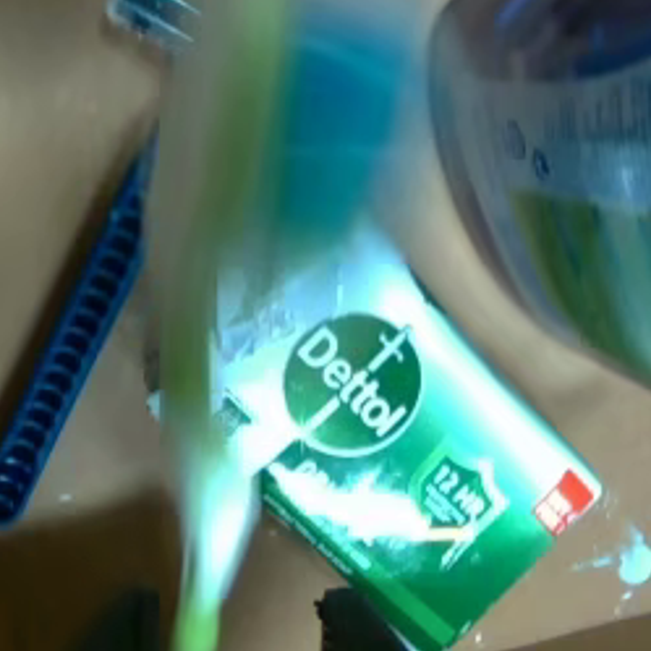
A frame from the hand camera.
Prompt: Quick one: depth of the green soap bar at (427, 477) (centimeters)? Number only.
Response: 17.0

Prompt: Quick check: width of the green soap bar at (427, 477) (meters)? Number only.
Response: 0.050

